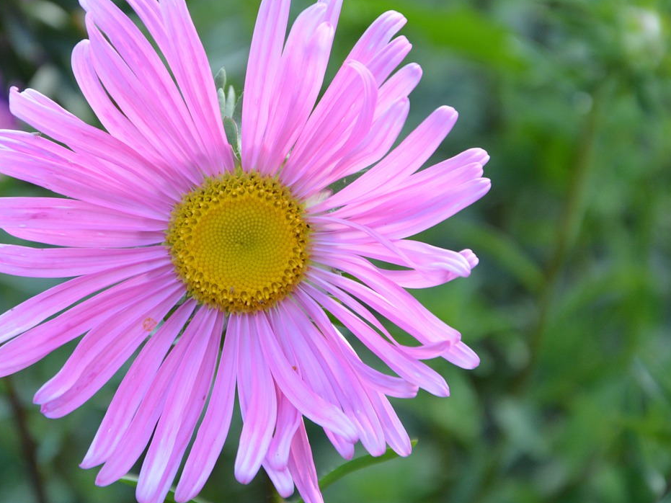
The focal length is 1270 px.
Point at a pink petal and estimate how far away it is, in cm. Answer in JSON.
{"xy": [265, 62], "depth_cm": 18.2}
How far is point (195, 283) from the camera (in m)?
0.21
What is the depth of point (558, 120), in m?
0.32
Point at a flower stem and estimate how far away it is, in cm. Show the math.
Location: (565, 229)
Edge pixels: (520, 389), (603, 82)
Size in the image = √((603 − 520)² + (389 − 82)²) = 318 px
Actual size ≈ 7.3 cm
Distance from the camera = focal length × actual size ÷ size in the image = 1270 × 7.3 ÷ 318 = 29.2 cm
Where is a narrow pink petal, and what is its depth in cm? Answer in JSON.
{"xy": [180, 411], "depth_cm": 19.1}
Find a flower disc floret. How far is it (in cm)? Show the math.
Location: (239, 241)
Edge pixels: (171, 217), (305, 266)
Size in the image = √((305 − 171)² + (266 − 217)²) = 143 px
Actual size ≈ 2.3 cm
Distance from the camera = focal length × actual size ÷ size in the image = 1270 × 2.3 ÷ 143 = 20.4 cm
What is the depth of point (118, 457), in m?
0.18
